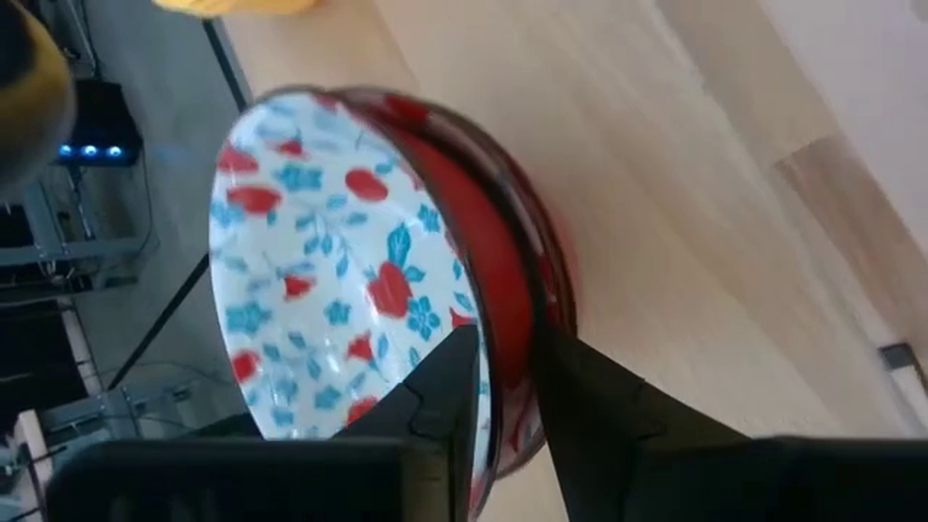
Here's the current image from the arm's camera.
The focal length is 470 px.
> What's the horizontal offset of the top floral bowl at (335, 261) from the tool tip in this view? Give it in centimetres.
Roughly 5.5 cm to the left for the top floral bowl at (335, 261).
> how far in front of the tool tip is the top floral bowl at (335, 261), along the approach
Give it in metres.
0.054 m along the approach axis.
